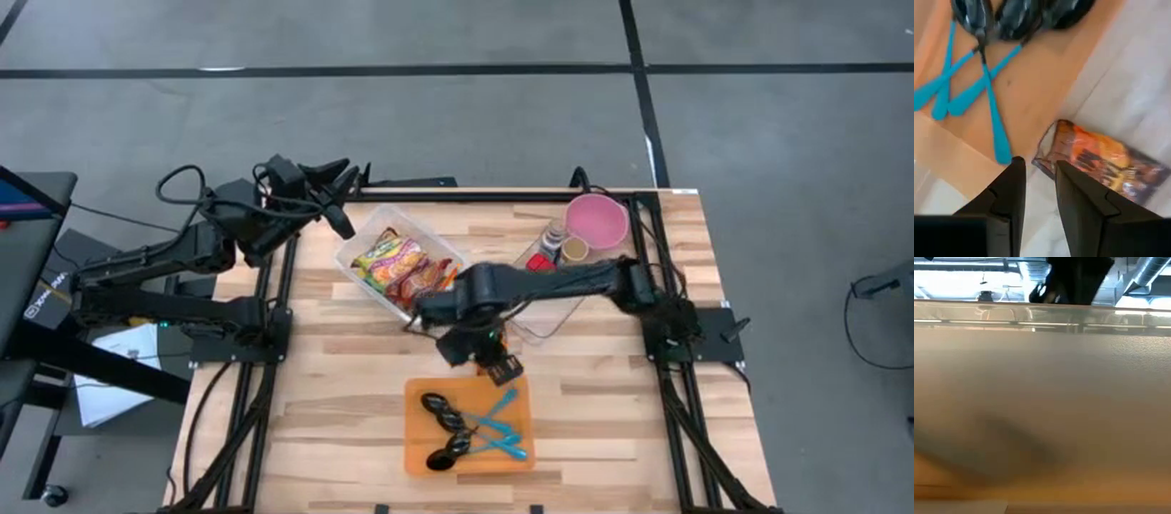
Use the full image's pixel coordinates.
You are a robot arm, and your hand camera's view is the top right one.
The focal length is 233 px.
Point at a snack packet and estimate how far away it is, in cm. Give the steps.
Location: (1101, 161)
Edge pixels: (1040, 142), (1158, 187)
Apparent size = sqrt((1158 - 1040)**2 + (187 - 142)**2) = 126 px
Physical size ~ 12.5 cm
Depth = focal length * physical size / apparent size = 233 * 12.5 / 126 = 23.1 cm
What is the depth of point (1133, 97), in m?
0.218
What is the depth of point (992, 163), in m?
0.273
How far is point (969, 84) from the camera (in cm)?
25.8
